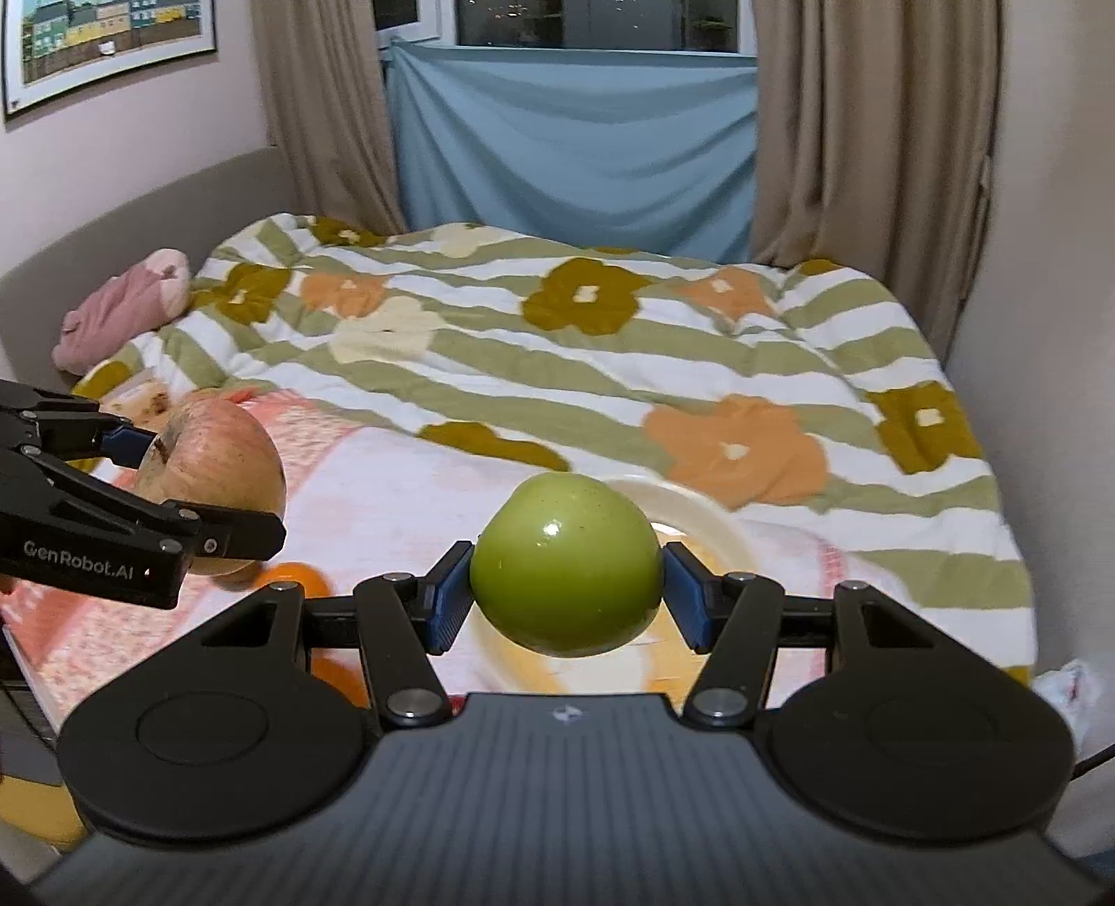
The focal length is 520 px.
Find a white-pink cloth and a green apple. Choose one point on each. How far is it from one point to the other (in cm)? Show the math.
White-pink cloth: at (390, 502), depth ≈ 41.8 cm
Green apple: at (566, 561), depth ≈ 11.5 cm
Gap in the image plane ≈ 15.0 cm
Depth gap = 41.8 - 11.5 = 30.3 cm
Total distance = sqrt(gap in the image plane^2 + depth gap^2) = sqrt(15.0^2 + 30.3^2) = 33.8 cm
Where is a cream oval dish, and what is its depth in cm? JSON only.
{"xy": [704, 516], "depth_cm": 36.4}
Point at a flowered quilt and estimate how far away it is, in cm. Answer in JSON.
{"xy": [592, 348], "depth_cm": 90.8}
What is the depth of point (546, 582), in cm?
11.4
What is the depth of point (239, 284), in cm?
108.3
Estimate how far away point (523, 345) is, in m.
0.926
